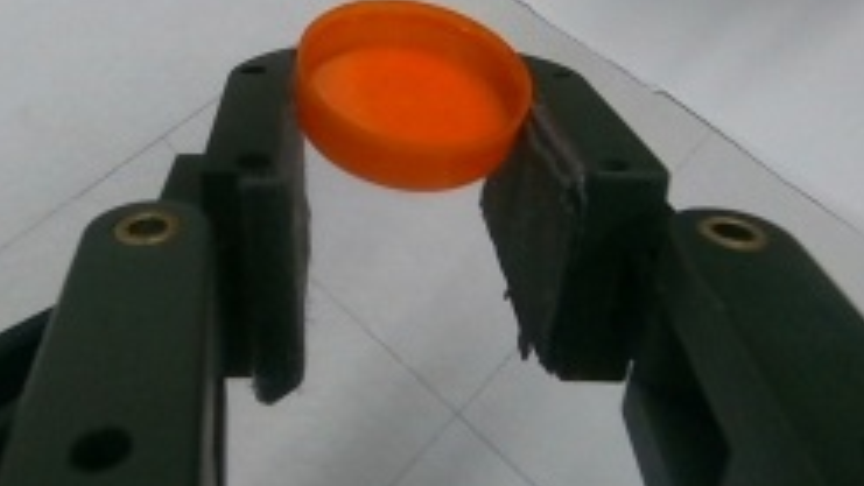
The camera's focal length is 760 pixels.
[request] Would a 20 millimeters slot accommodate the small orange cap widthwise? Yes or no?
[reply] No
[request] What is the distance between the camera and the small orange cap? (Unit: mm)
[reply] Close to 107 millimeters.
